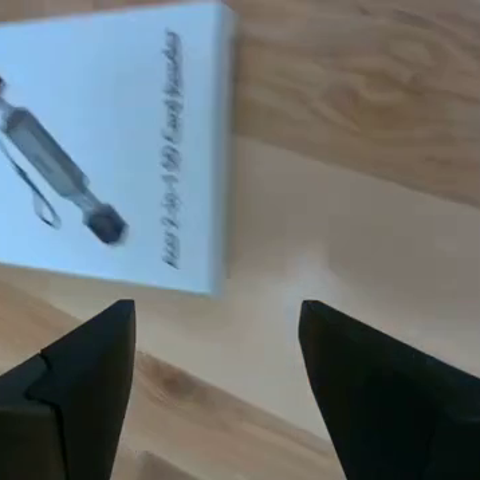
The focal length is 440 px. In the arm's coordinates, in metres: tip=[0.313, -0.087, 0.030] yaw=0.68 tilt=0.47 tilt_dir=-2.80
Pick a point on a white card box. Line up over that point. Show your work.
White card box: at (86, 140)
Where the gripper would land: (262, 282)
Offset right in the image ~ -0.053 m
Offset up in the image ~ 0.046 m
Image right, in the arm's axes = (cos(yaw), sin(yaw)) = (cos(0.68), sin(0.68)) = (0.778, 0.629)
Image up, in the arm's axes = (-sin(yaw), cos(yaw)) = (-0.629, 0.778)
Move = offset right * image right + offset up * image up = -0.053 * (0.778, 0.629) + 0.046 * (-0.629, 0.778) = (-0.070, 0.002) m
New position = tip + move = (0.313, -0.087) + (-0.070, 0.002) = (0.243, -0.085) m
Distance to move = sqrt((-0.070)**2 + 0.002**2) = 0.070 m
Lined up already (within 0.02 m)? 0.070 >= 0.02, so no
